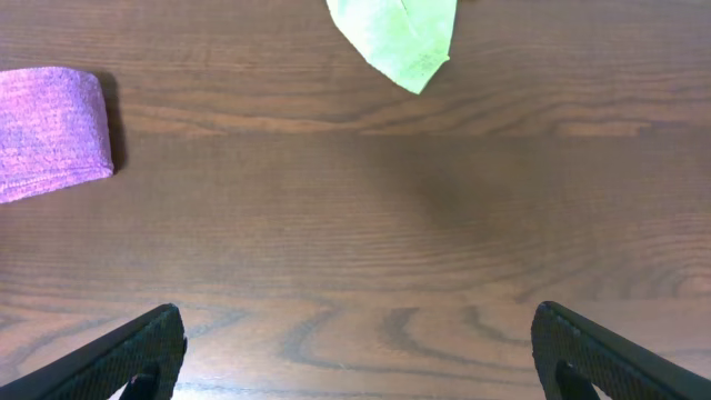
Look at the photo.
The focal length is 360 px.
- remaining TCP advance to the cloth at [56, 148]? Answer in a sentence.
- Looking down the gripper's axis, the fingertips are behind the cloth at [56, 148] by 0.234 metres.
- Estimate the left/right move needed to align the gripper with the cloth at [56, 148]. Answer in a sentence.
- With respect to the gripper tips, the lateral displacement of the cloth at [56, 148] is 0.266 metres left.
